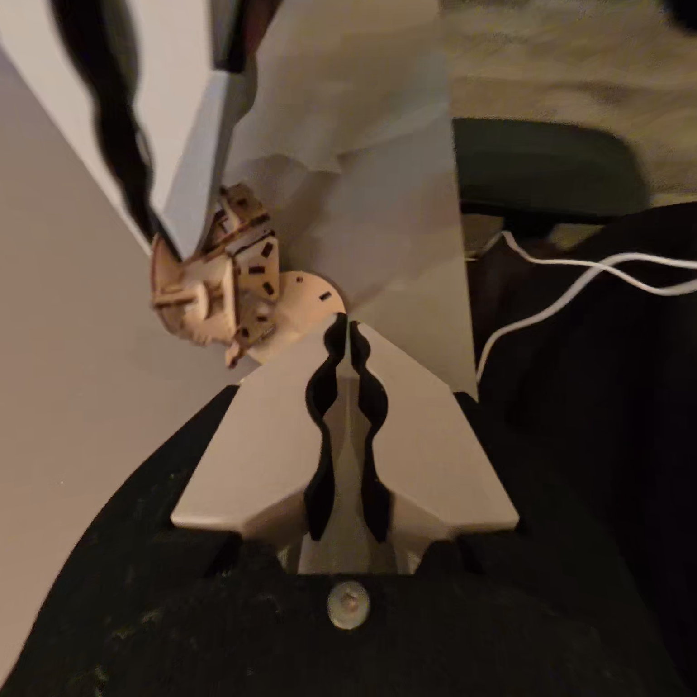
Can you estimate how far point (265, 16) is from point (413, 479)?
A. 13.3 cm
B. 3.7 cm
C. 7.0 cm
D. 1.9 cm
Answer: A. 13.3 cm
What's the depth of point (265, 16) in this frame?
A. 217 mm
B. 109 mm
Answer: B. 109 mm
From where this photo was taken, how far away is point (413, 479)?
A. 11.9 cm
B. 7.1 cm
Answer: B. 7.1 cm
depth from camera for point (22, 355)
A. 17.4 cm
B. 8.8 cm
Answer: A. 17.4 cm
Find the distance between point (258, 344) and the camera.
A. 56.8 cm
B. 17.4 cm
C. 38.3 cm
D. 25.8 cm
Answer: B. 17.4 cm
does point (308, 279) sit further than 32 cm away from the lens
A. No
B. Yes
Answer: A. No
